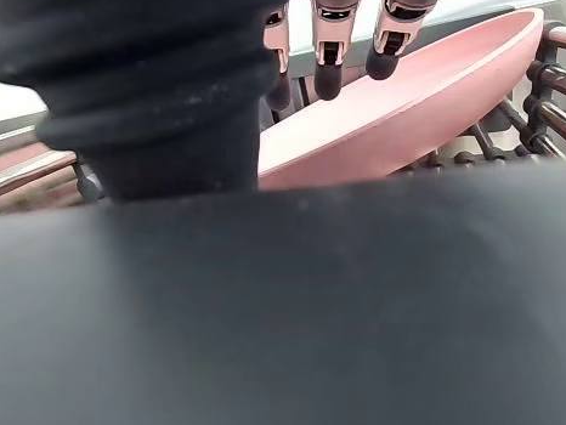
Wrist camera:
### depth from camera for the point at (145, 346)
43 mm.

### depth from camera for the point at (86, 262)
54 mm.

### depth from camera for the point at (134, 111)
52 mm.

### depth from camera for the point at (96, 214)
62 mm.

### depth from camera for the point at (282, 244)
50 mm.

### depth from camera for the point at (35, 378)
41 mm.

